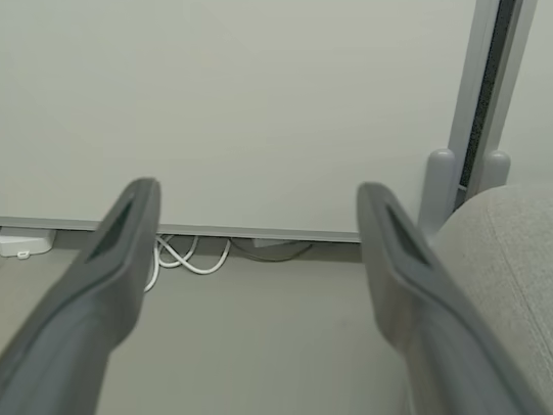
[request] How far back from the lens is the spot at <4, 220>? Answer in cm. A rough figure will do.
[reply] Looks like 87 centimetres.
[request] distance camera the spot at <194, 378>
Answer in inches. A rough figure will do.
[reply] I'd say 27 inches.
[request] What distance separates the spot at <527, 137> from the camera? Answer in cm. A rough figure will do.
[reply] 73 centimetres, roughly.
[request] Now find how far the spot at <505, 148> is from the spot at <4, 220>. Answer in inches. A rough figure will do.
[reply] About 33 inches, straight-line.
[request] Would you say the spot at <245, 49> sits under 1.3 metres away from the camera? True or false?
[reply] True
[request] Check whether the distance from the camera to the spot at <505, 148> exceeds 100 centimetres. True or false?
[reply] False
